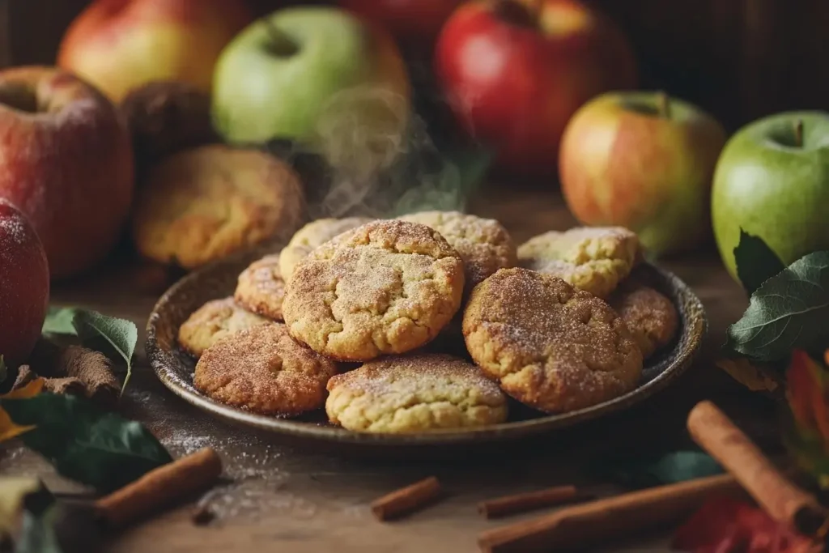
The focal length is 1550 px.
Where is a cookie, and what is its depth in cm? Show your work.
Pixel: (375, 291)
Edges: (285, 319), (462, 263)
Size in pixels = sqrt((462 - 285)^2 + (319 - 263)^2) = 186 px
True size ≈ 6.4 cm
Distance from the camera = focal length * true size / size in pixels = 1550 * 6.4 / 186 = 53.3 cm
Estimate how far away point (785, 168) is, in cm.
63.5
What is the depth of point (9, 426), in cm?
51.1
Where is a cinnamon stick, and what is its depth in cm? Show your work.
Pixel: (160, 487)
Edges: (102, 516), (219, 459)
Size in pixels = sqrt((219 - 102)^2 + (516 - 459)^2) = 130 px
True size ≈ 4.1 cm
Distance from the camera = focal length * true size / size in pixels = 1550 * 4.1 / 130 = 48.9 cm
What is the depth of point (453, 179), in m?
0.757
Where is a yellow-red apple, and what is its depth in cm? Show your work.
Pixel: (642, 167)
Edges: (571, 120), (710, 211)
Size in pixels = sqrt((710 - 571)^2 + (211 - 120)^2) = 166 px
True size ≈ 7.7 cm
Distance from the camera = focal length * true size / size in pixels = 1550 * 7.7 / 166 = 71.9 cm
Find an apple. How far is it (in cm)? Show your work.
Pixel: (310, 78)
Edges: (214, 85), (406, 74)
Size in pixels = sqrt((406 - 214)^2 + (85 - 74)^2) = 192 px
True size ≈ 9.6 cm
Distance from the camera = focal length * true size / size in pixels = 1550 * 9.6 / 192 = 77.5 cm
